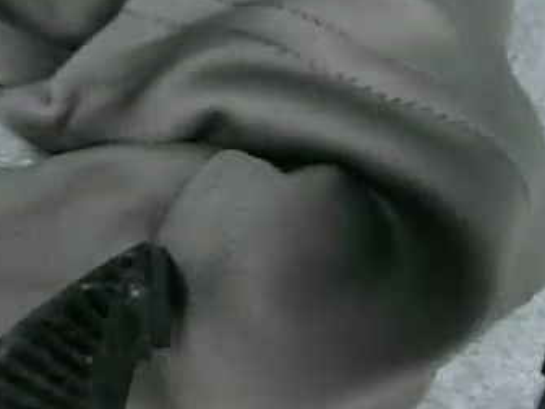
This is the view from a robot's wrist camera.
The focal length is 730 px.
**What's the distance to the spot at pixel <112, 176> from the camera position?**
About 0.137 metres.

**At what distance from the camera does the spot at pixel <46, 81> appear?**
The spot at pixel <46, 81> sits about 0.134 metres away.

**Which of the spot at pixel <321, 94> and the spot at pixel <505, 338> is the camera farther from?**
The spot at pixel <505, 338>, I'd say.

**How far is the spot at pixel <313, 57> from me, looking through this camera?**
About 0.126 metres.

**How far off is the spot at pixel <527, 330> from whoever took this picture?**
Close to 0.187 metres.

